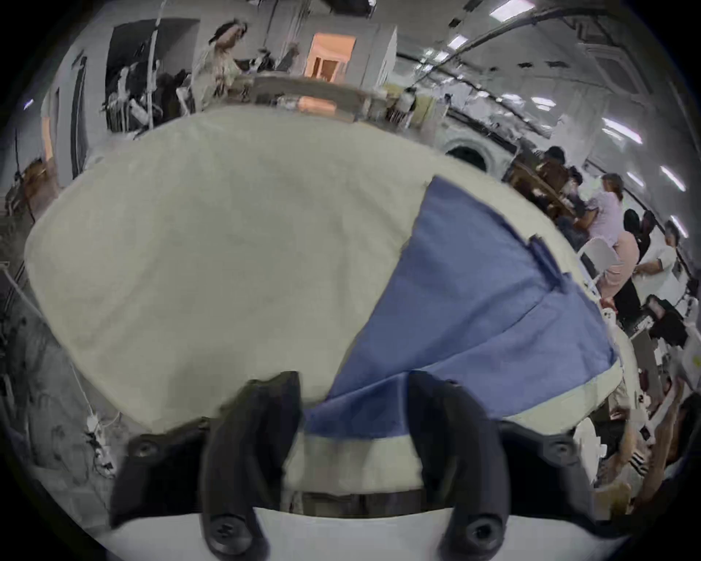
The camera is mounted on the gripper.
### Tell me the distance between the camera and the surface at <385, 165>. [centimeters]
38.1 centimetres, roughly.

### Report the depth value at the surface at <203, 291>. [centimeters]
Its depth is about 13.4 centimetres.

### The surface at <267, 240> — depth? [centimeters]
Estimated at 17.7 centimetres.

